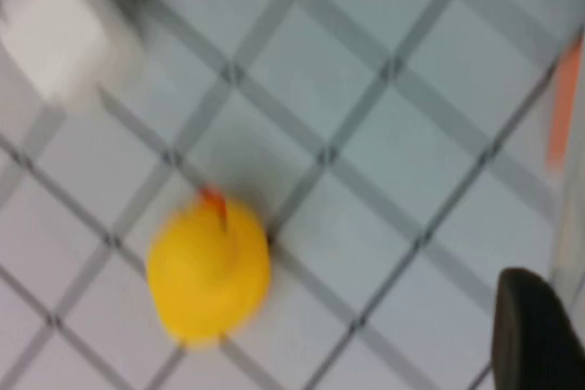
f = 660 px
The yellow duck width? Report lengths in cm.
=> 5.2 cm
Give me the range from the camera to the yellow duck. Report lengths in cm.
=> 24.7 cm
